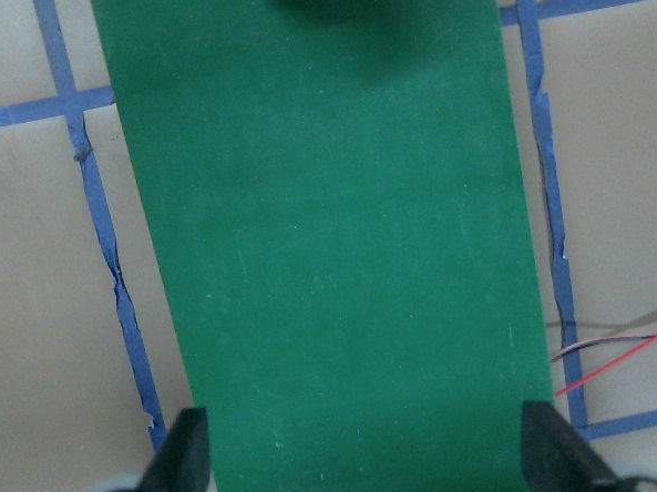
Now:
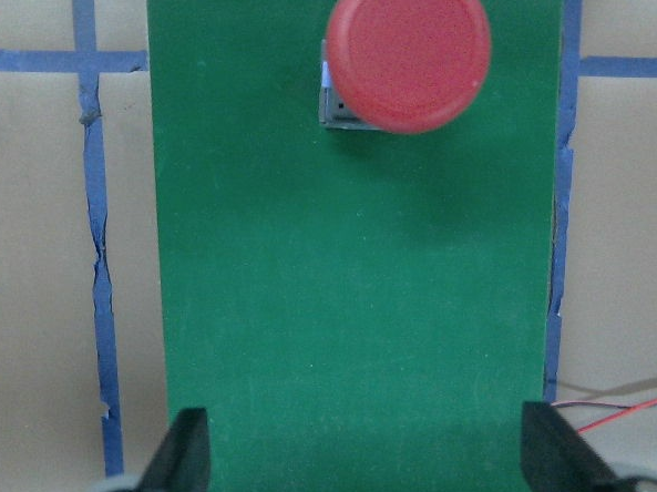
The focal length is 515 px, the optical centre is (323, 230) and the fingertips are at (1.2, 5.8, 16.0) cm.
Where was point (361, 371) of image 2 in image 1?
[362, 349]
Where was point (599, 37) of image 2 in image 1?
out of view
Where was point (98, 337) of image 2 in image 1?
[130, 354]
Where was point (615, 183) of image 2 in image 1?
[596, 117]
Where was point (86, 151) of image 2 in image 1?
[86, 185]
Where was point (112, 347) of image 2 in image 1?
[144, 361]
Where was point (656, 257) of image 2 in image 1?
[653, 181]
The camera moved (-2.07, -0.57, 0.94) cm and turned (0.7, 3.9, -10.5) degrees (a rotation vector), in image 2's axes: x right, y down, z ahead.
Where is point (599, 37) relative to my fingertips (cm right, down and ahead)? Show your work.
In image 1: out of view, so can't triangulate
Depth by eye ≈ 25.8 cm
Right of the camera = (x − centre x) × depth ÷ focal length = (599 − 323) × 25.8 ÷ 515 = 13.8 cm
Down from the camera = (y − centre y) × depth ÷ focal length = (37 − 230) × 25.8 ÷ 515 = -9.7 cm
From the fingertips = (right, down, depth) − fingertips = (13.8, -9.7, 25.8) − (1.2, 5.8, 16.0) = (12.6, -15.5, 9.8) cm
Between the fingers? no
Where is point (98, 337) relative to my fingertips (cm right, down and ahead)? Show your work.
In image 1: (130, 354)
Lens distortion: small
Without the rotation = (130, 354) rotated by (-0.7, -3.9, 10.5) degrees = (68, 323)
Disparity in x = 68 − 98 = -30 px
Pixels from centre = 68 − 323 = -255 px
Depth = (focal length × move right − pixels from centre × move ahead) ÷ disparity = (515 × (-2.07) − (-255) × 0.94) ÷ (-30) = (-1066.05 − (-239.7)) ÷ (-30) = -826.35 ÷ (-30) = 27.5 cm
Right of the camera = (x − centre x) × depth ÷ focal length = (98 − 323) × 27.5 ÷ 515 = -12.0 cm
Down from the camera = (y − centre y) × depth ÷ focal length = (337 − 230) × 27.5 ÷ 515 = 5.7 cm
From the fingertips = (right, down, depth) − fingertips = (-12.0, 5.7, 27.5) − (1.2, 5.8, 16.0) = (-13.2, -0.1, 11.5) cm
Between the fingers? no
